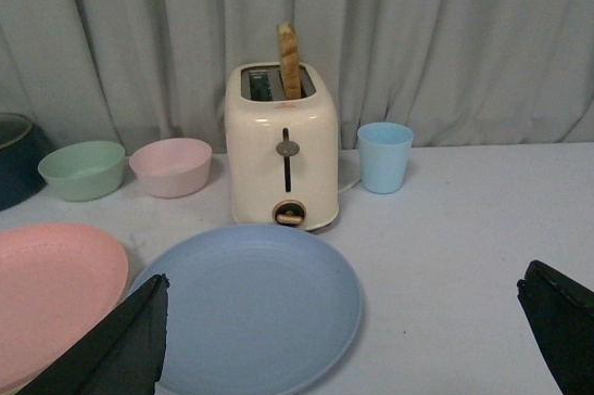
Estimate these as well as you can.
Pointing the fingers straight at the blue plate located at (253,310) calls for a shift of 1.8 inches to the left and 10.2 inches down.
